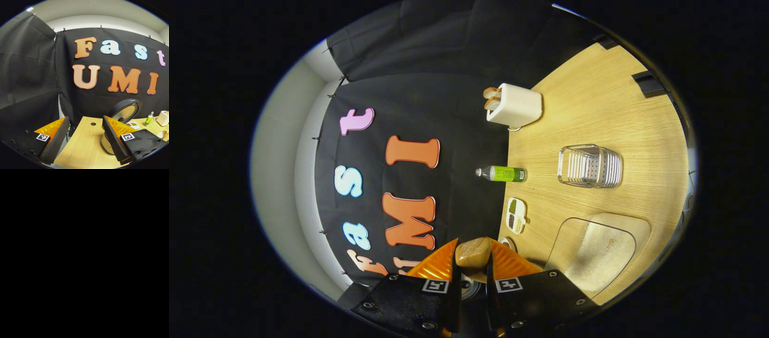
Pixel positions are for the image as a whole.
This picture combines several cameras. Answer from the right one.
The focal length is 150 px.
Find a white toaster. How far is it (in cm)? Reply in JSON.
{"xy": [515, 110], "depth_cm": 43.2}
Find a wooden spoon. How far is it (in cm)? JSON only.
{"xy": [473, 255], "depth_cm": 8.2}
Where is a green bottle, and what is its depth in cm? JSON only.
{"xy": [502, 174], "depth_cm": 54.8}
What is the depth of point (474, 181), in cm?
80.6
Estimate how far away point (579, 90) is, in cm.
24.9
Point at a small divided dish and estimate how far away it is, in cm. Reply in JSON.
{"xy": [515, 215], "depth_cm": 60.8}
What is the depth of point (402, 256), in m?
0.735
